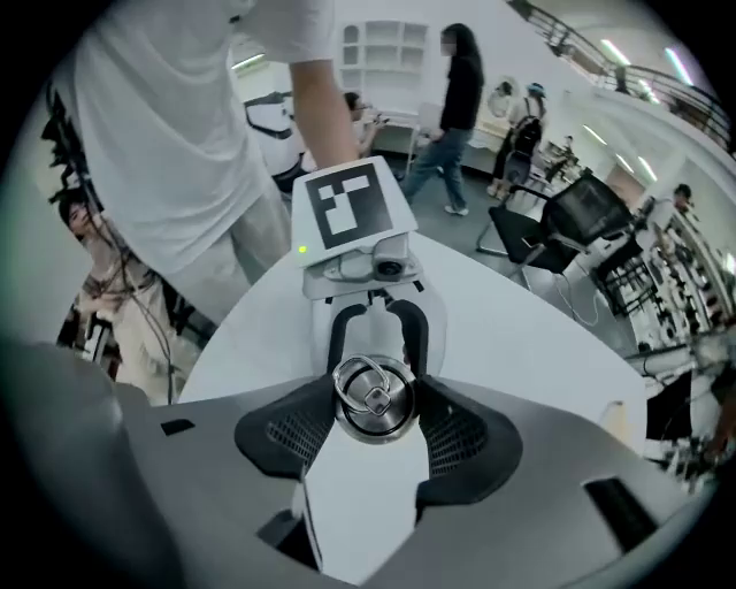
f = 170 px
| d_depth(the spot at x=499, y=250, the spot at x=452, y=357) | 43 inches |
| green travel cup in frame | 0 |
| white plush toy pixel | White plush toy not visible |
